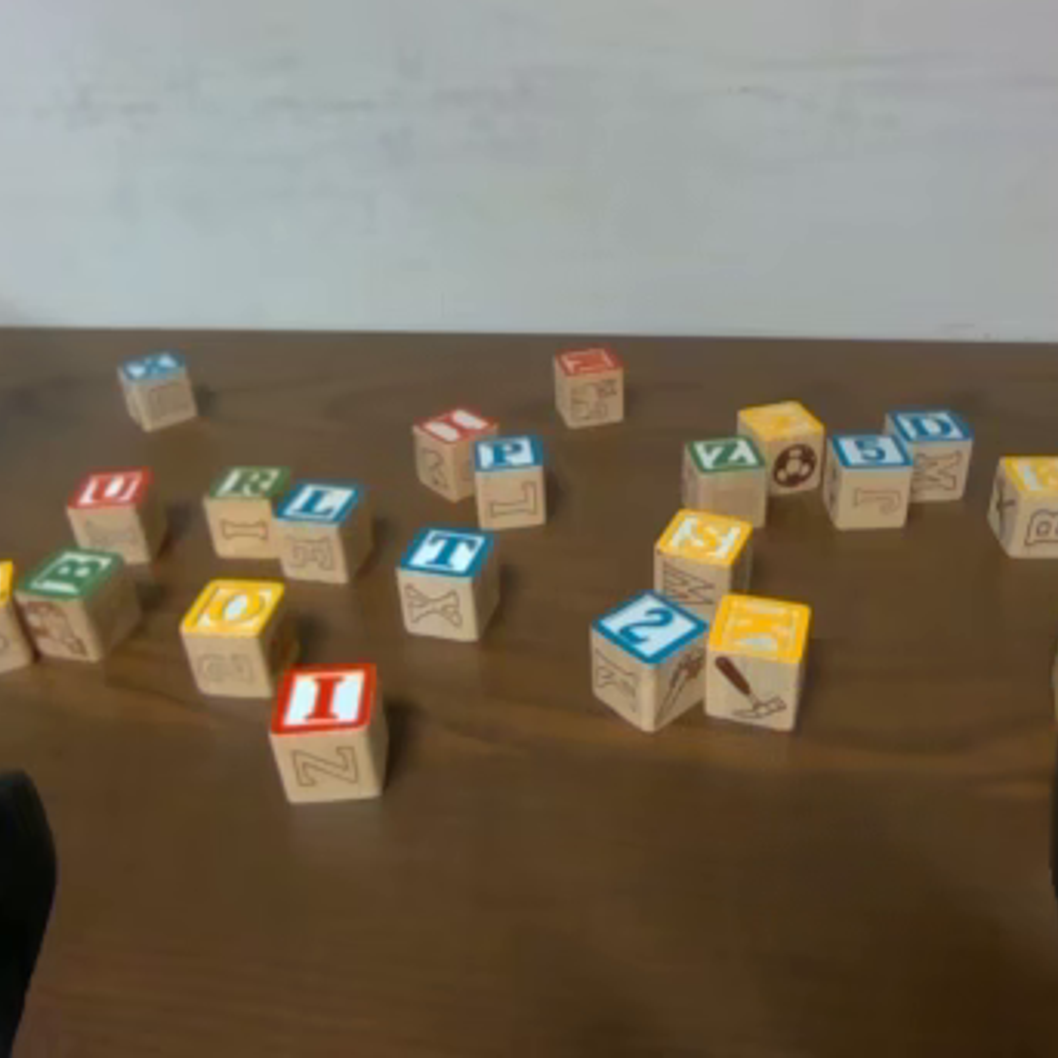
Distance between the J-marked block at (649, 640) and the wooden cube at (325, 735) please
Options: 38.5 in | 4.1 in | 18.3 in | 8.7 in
4.1 in
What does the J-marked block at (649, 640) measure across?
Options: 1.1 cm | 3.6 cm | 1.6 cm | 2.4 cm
3.6 cm
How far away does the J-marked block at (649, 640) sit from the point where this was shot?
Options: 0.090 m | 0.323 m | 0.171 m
0.323 m
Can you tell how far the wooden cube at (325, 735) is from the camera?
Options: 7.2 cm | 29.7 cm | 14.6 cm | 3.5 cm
29.7 cm
